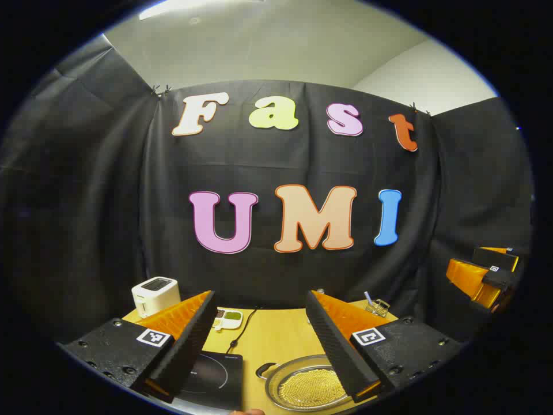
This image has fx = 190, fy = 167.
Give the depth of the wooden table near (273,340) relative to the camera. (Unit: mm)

478 millimeters

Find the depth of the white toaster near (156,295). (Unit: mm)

477 millimeters

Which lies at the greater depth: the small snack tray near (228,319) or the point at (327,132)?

The point at (327,132)

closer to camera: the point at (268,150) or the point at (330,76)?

The point at (268,150)

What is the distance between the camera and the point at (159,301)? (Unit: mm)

480 millimeters

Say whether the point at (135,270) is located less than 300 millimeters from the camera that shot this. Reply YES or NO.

NO

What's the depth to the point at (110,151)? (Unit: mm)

525 millimeters

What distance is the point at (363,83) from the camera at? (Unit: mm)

1191 millimeters

